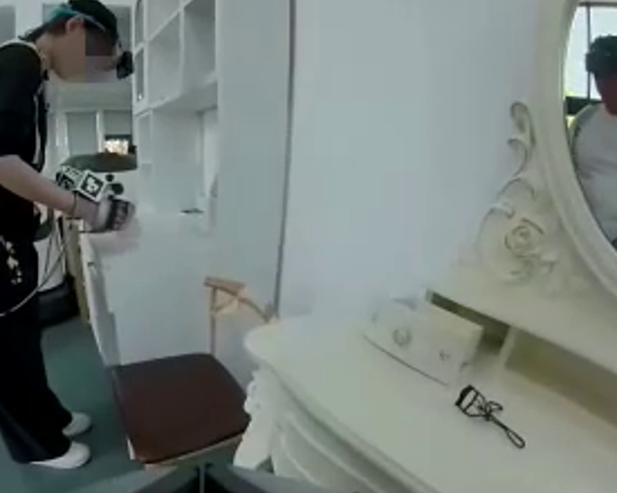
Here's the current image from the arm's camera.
[request] Nearer to camera: the curler at column 490, row 411, or the surface at column 200, row 32?
[A] the curler at column 490, row 411
[B] the surface at column 200, row 32
[reply] A
[request] Is the distance from the camera to the surface at column 19, row 97 greater than the distance to the surface at column 10, row 447?
[A] Yes
[B] No
[reply] B
[request] What is the range offset of the surface at column 207, row 57 behind the surface at column 310, row 5?
[A] 5 cm
[B] 20 cm
[C] 8 cm
[D] 13 cm
[reply] B
